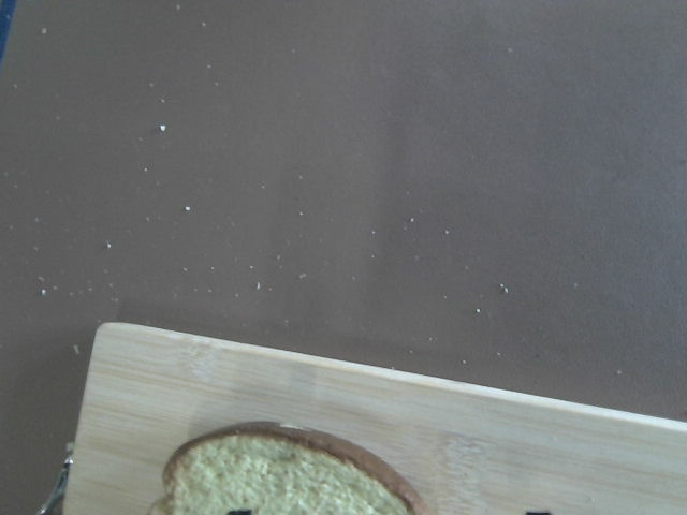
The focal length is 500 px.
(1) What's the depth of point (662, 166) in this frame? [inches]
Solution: Around 7.8 inches.
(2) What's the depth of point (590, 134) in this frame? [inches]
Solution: Around 8.1 inches.
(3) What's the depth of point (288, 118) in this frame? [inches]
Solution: Around 9.1 inches.
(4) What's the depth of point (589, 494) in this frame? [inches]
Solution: Around 7.0 inches.
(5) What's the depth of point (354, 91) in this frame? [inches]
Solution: Around 8.9 inches.
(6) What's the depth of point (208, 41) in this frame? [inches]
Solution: Around 9.6 inches.
